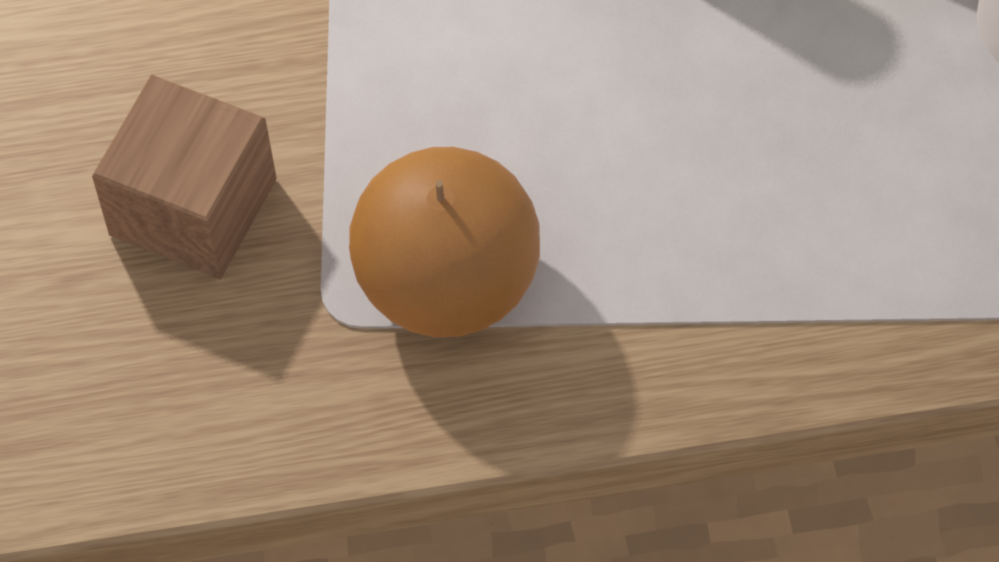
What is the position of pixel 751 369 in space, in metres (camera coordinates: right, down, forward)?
(0.088, 0.031, 1.125)

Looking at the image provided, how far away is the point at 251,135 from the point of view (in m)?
1.12

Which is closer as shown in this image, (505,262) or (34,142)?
(505,262)

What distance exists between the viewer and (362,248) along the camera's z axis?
1098 mm

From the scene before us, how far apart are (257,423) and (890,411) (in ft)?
0.72

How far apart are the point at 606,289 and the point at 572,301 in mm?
13

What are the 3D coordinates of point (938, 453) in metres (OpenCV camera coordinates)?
(0.245, 0.096, 1.798)

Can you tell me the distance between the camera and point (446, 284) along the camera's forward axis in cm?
108.7

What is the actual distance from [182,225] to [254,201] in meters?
0.04

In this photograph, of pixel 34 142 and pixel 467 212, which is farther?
pixel 34 142

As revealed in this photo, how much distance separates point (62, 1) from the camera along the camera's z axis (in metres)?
1.21

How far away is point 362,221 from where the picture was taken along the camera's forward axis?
1100 mm

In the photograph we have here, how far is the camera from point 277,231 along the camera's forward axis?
45.56 inches

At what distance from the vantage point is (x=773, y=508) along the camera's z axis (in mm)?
1785

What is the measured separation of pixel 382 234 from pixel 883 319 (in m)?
0.18

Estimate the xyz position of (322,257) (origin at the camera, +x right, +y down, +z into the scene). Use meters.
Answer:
(-0.063, -0.008, 1.149)

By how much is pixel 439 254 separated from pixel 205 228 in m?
0.09

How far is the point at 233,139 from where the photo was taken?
1.12 meters

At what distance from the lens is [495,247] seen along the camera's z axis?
108.9 centimetres

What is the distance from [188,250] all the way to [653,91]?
0.18m
